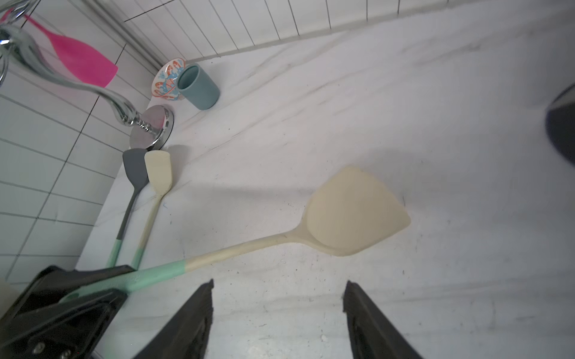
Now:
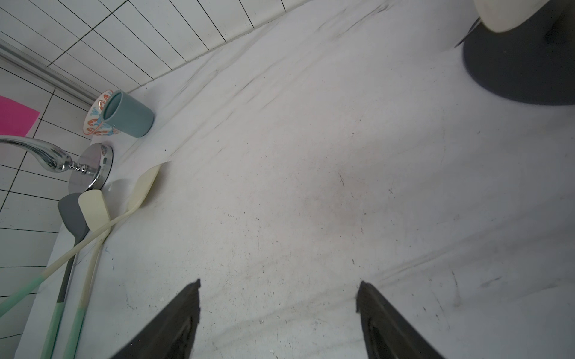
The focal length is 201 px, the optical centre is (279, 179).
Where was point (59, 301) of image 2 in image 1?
[118, 238]
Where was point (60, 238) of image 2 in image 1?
[117, 183]
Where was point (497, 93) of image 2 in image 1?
[572, 162]
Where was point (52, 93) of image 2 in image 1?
[123, 48]
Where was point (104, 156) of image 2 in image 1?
[167, 119]
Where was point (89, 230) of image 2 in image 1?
[148, 183]
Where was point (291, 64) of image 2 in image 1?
[368, 79]
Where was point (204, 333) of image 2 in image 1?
[256, 296]
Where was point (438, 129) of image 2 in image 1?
[506, 179]
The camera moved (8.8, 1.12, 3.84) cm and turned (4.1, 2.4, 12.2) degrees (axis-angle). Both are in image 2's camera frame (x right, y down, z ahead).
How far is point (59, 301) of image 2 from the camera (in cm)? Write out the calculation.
Match in image 1: (118, 238)
Lens distortion: small, but non-square pixels can throw off triangulation
Depth by eye: about 40.6 cm
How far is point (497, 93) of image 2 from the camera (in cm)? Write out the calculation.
Match in image 1: (572, 162)
Lens distortion: small
Corrected for the turn = (572, 162) rotated by (-4.1, -2.4, -12.2) degrees = (536, 120)
Shift in x = 536 - 497 = 39 px
Pixels from centre = 536 - 279 = 257 px
Depth = (focal length * move right - pixels from centre * move ahead) / shift = (201 * 8.8 - 257 * 3.84) / 39 = (1768.8 - 986.88) / 39 = 781.92 / 39 = 20.0 cm
